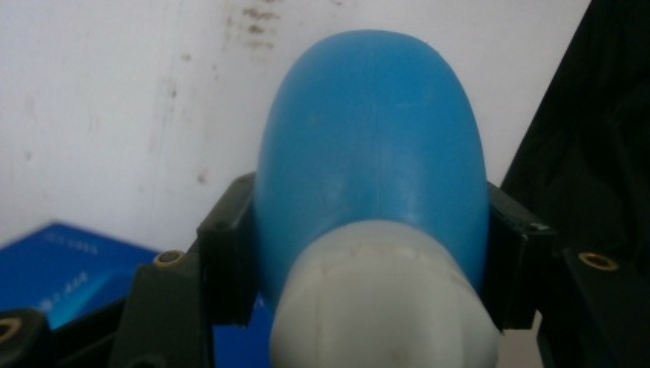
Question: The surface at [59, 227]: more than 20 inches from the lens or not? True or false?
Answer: False

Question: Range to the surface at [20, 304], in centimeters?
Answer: 22.9 centimeters

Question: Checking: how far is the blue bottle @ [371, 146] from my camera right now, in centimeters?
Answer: 7.4 centimeters

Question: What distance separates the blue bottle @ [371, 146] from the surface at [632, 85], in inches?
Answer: 17.5 inches

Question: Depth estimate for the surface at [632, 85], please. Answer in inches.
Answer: 14.2 inches

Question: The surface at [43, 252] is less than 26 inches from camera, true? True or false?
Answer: True

